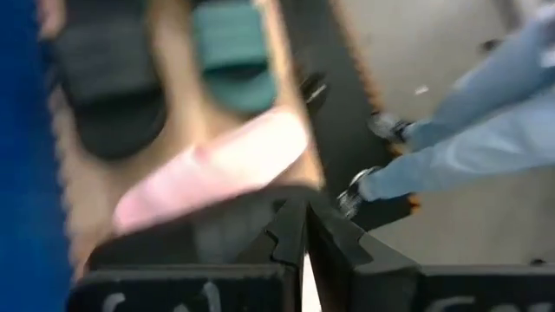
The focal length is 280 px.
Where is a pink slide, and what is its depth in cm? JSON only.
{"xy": [224, 168], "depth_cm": 34.1}
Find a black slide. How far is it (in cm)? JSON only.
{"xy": [108, 76], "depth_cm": 28.2}
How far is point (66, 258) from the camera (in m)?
0.309
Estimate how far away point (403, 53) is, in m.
1.484
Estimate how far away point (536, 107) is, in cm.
59.7
